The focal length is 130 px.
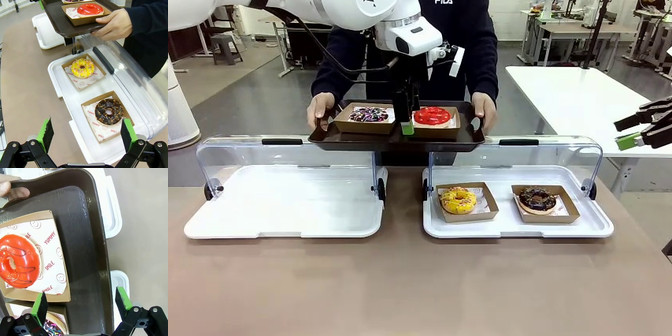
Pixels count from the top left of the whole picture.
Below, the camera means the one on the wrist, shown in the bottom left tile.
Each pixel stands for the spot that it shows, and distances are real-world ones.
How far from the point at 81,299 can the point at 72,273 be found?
0.171 ft

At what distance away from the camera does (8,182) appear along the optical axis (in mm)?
139

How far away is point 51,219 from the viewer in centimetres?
16.9

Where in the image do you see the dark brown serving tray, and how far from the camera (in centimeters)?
(85, 244), 18.8 centimeters

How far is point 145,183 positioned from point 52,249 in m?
0.359

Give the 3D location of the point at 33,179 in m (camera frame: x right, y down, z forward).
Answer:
(-0.071, -0.105, 0.151)

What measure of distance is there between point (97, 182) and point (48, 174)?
0.775ft

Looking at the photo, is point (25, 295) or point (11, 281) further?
point (25, 295)

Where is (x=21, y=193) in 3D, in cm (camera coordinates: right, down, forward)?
(-9.9, -9.5, 17.2)

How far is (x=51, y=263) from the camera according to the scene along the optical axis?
7.27 inches

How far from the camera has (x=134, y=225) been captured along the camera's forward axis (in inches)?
14.56

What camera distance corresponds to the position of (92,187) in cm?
14.4

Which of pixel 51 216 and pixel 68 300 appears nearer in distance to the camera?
pixel 51 216

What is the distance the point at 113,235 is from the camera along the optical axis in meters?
0.357

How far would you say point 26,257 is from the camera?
16.5 cm

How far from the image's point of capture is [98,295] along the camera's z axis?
207 mm

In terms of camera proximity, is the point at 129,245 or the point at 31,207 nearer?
the point at 31,207

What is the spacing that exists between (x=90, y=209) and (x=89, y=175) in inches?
1.87

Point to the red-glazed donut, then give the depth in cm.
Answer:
(17, 260), 16.6 cm
